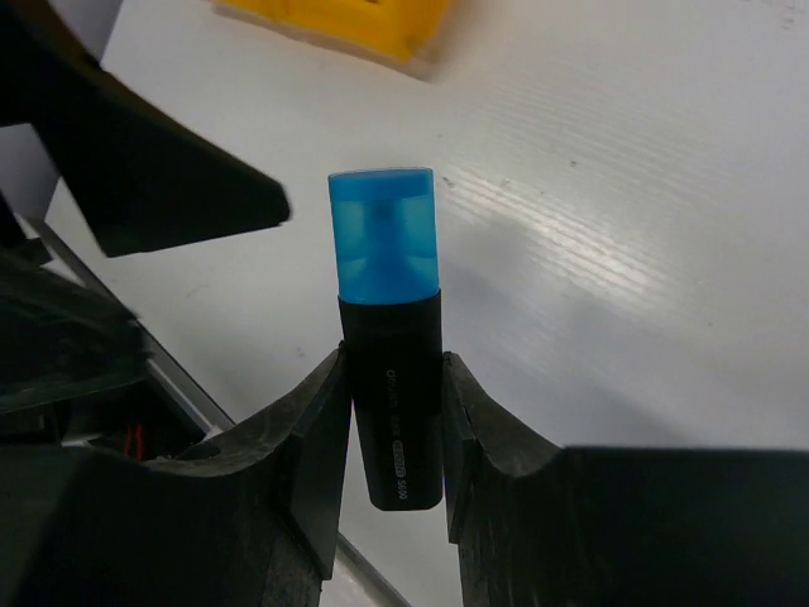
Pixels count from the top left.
The depth of the blue-capped highlighter is five inches.
The blue-capped highlighter has a width of one inch.
